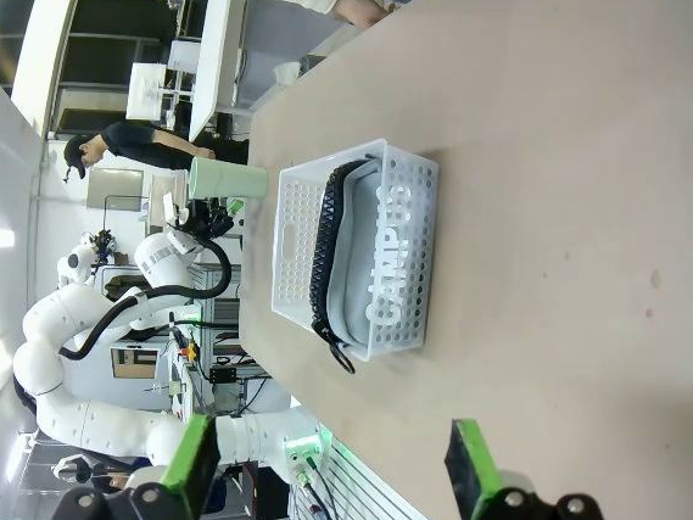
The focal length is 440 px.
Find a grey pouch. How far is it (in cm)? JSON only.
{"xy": [342, 266], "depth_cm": 44.8}
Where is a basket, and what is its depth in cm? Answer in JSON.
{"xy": [398, 278], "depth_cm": 42.2}
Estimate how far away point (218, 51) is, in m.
1.69
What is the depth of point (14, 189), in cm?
399.1
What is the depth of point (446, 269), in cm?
42.1
